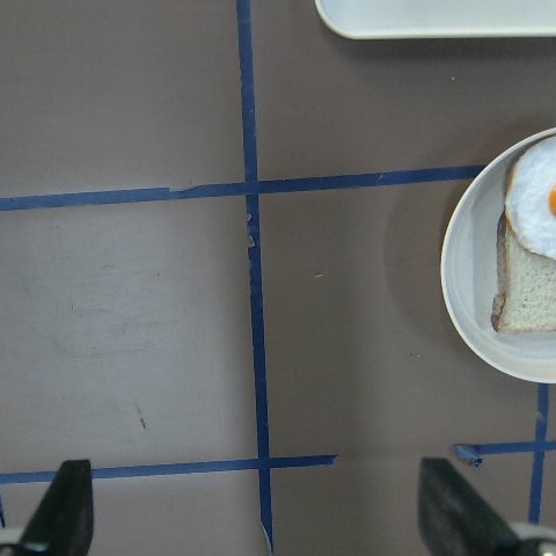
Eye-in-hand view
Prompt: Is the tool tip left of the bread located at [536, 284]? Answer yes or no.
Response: Yes.

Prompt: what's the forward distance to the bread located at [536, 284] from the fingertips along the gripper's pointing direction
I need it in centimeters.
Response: 26 centimeters.

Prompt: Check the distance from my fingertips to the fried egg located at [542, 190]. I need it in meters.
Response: 0.35 meters.

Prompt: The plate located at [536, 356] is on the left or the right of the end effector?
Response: Right.

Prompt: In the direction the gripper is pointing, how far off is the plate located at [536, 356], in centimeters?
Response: 28 centimeters.

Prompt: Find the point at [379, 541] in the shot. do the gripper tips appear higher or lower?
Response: Higher.

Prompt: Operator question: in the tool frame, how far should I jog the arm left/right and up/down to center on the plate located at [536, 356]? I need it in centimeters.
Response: 25 centimeters right, then 4 centimeters down.

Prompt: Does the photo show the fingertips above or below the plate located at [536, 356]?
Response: Below.

